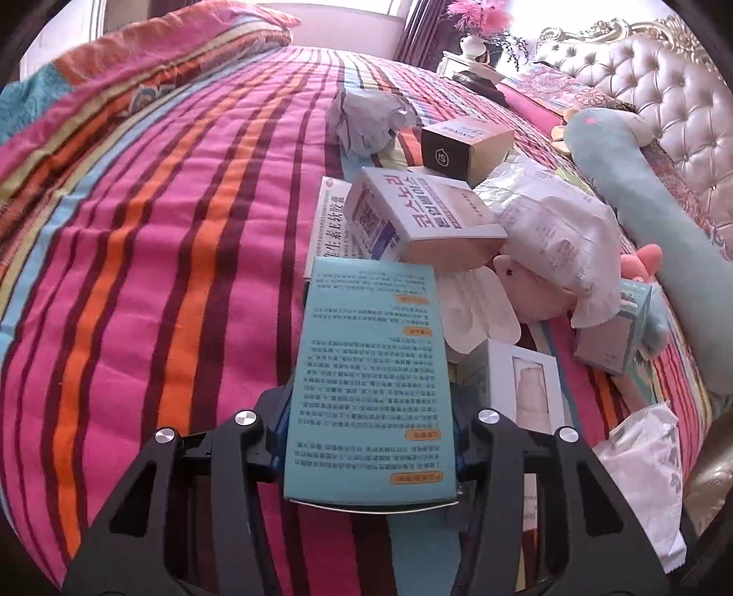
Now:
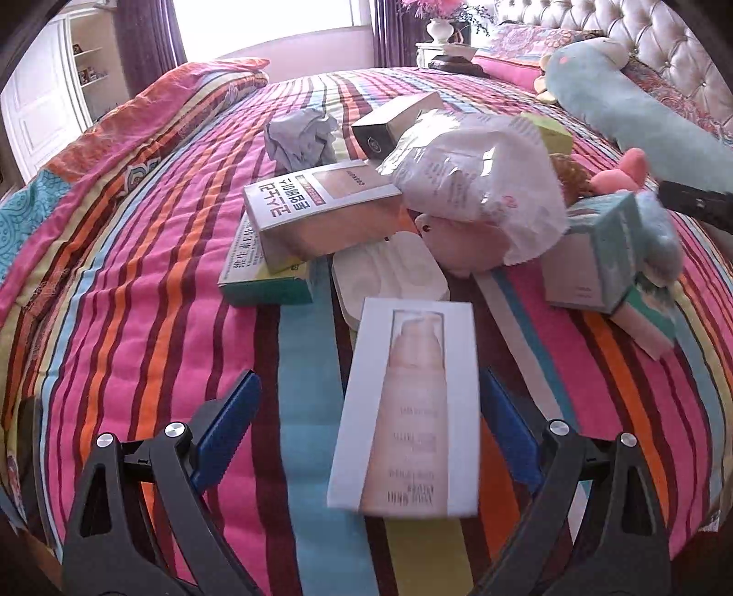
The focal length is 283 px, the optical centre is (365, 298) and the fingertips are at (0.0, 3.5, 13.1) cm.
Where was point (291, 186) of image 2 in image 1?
[420, 191]
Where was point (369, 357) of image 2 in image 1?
[504, 398]
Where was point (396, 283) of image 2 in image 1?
[484, 320]
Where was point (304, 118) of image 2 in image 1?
[388, 104]
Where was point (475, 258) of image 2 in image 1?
[539, 311]
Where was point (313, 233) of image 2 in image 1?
[448, 254]
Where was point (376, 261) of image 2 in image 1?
[465, 292]
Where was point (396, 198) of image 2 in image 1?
[504, 241]
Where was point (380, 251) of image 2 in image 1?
[466, 282]
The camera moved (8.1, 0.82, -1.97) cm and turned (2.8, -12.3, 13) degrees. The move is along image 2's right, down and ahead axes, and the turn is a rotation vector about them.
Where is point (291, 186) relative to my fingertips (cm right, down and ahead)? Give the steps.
Match in image 1: (420, 191)
Lens distortion: small
With the camera's turn undone = (420, 191) rotated by (-2.8, 12.3, -13) degrees = (459, 184)
Shift in x = 459 − 291 = 168 px
Pixels from centre = 459 − 365 = 94 px
Depth = (focal length × move right − pixels from centre × move ahead) ÷ shift = (283 × 8.1 − 94 × (-1.97)) ÷ 168 = (2292.3 − (-185.18)) ÷ 168 = 2477.48 ÷ 168 = 14.7 cm
Right of the camera ≈ -4.2 cm
Down from the camera ≈ -6.4 cm
Offset = (right, down, depth) − fingertips = (-4.2, -6.4, 14.7) − (0.0, 3.5, 13.1) = (-4.2, -9.9, 1.6) cm
Between the fingers? no
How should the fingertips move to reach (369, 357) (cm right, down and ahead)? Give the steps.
Match in image 1: (504, 398)
Lens distortion: too large to triangulate
Depth ≈ 10.0 cm
Right of the camera = (x − centre x) × depth ÷ focal length = (369 − 365) × 10.0 ÷ 283 = 0.1 cm
Down from the camera = (y − centre y) × depth ÷ focal length = (357 − 298) × 10.0 ÷ 283 = 2.1 cm
Offset = (right, down, depth) − fingertips = (0.1, 2.1, 10.0) − (0.0, 3.5, 13.1) = (0.1, -1.4, -3.1) cm
Between the fingers? no
